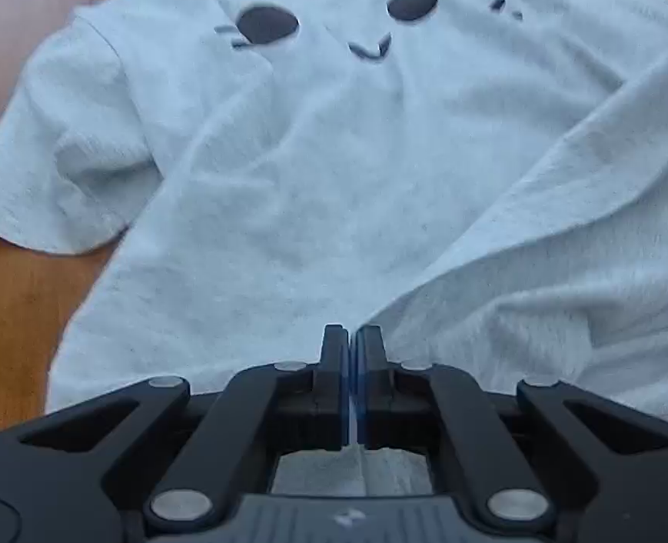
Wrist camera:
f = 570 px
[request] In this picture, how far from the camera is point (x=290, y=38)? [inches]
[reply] 13.8 in
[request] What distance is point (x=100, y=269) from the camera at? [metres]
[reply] 0.271 m
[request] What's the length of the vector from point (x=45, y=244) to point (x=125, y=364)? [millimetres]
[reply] 110 mm
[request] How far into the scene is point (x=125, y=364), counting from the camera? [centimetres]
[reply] 21.7 cm
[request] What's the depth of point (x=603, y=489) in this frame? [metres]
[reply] 0.064 m
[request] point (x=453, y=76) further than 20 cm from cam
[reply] yes
